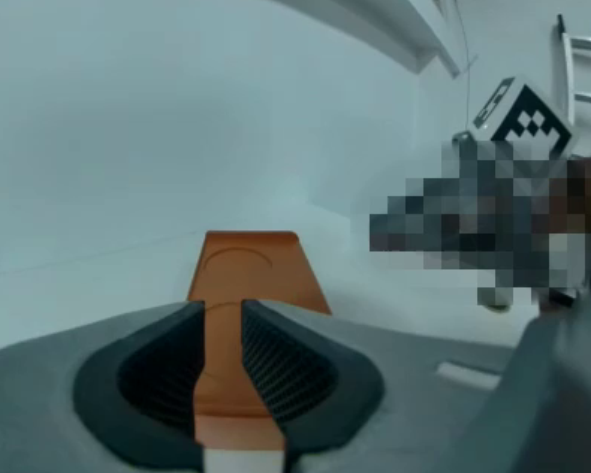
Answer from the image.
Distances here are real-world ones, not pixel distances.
spatial distance the point at [108, 42] to the point at [123, 139]: 18 centimeters
camera distance the point at [298, 27] minus the point at [29, 133]: 28 centimeters
the point at [160, 318] distance from viewpoint: 8 centimeters
camera-to-point at [102, 183] distance: 29 centimeters
range to the point at [123, 139]: 29 centimeters
the point at [397, 303] depth (from camera): 38 centimeters
measured depth of the point at [108, 42]: 19 centimeters
